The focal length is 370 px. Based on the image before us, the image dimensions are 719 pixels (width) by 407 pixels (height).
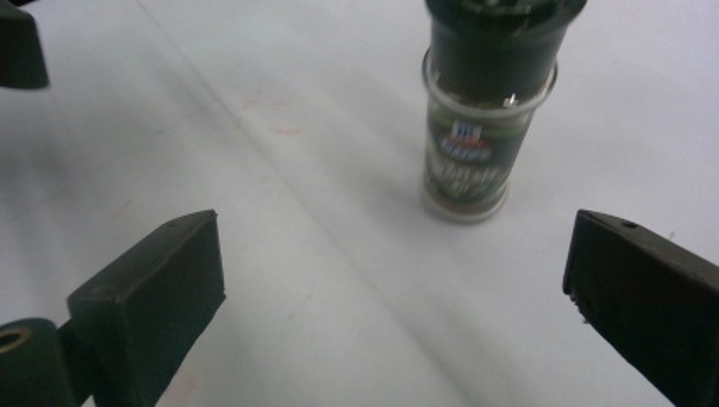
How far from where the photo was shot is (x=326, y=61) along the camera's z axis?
0.249 m

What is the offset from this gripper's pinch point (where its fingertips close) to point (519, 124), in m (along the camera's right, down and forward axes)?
(0.044, -0.032, 0.008)

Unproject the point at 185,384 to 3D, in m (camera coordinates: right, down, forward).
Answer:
(-0.073, 0.076, 0.155)

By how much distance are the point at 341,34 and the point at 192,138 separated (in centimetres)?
12.5

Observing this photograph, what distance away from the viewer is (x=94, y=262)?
19.1cm

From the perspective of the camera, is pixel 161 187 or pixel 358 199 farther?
pixel 161 187

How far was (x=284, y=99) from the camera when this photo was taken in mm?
235

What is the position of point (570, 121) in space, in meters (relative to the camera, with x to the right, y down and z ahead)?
(0.115, -0.044, 0.199)

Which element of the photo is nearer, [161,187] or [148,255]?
[148,255]

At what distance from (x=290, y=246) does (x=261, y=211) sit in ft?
0.090

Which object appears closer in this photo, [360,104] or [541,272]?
[541,272]

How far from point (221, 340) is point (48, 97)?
9.31 inches

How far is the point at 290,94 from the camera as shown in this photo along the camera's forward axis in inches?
9.31

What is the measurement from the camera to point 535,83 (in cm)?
10.7

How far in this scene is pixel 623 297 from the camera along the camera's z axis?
7.7 centimetres

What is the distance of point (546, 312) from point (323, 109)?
0.162 m

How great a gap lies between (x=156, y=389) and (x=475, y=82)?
0.347ft

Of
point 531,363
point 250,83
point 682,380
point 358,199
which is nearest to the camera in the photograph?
point 682,380

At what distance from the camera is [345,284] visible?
168 millimetres

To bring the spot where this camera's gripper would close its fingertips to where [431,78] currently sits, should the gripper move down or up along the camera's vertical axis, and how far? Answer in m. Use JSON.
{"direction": "up", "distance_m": 0.047}

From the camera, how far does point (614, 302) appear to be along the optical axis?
0.259 feet

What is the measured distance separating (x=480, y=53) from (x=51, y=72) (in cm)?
32.9

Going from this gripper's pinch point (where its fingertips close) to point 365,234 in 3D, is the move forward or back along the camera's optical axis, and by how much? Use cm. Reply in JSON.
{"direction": "forward", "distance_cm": 6.7}

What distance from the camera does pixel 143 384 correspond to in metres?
0.063

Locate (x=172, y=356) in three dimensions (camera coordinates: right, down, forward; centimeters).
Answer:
(-3.6, 3.0, 7.1)

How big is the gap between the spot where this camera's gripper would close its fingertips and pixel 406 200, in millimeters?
76

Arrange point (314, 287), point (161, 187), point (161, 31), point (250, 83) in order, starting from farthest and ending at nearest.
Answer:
1. point (161, 31)
2. point (250, 83)
3. point (161, 187)
4. point (314, 287)
